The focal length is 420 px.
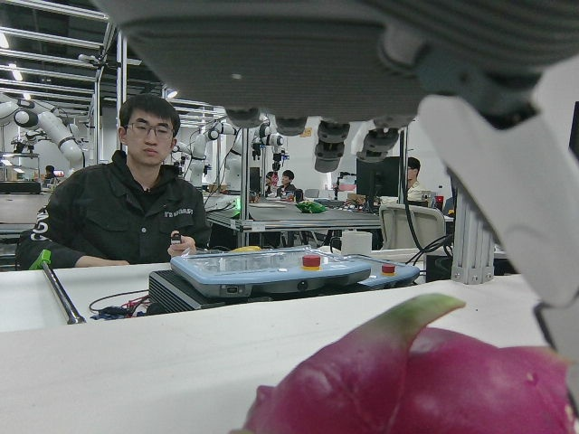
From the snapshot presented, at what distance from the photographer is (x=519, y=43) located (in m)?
0.07

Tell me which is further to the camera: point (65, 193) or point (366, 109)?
point (65, 193)

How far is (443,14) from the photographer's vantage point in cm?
6.5

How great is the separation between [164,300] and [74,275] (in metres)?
0.42

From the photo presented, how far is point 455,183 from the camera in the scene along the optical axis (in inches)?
3.46

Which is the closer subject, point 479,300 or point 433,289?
point 479,300

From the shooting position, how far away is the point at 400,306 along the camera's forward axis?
0.15m

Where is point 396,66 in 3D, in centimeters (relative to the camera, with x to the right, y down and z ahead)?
(2.1, -3.0, 8.3)

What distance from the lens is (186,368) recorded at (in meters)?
0.34

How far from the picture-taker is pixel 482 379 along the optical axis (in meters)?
0.13

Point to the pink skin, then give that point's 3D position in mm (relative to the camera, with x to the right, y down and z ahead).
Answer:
[424,384], at (42, 53, 130)

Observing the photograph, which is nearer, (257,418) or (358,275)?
(257,418)

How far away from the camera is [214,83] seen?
0.09m

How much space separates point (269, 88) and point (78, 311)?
2.513 ft

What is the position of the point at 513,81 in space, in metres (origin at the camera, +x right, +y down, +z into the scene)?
(0.038, -0.023, 0.071)

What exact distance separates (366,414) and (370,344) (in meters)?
0.02

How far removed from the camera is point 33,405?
0.925ft

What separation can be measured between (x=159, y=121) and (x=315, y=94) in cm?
120.3
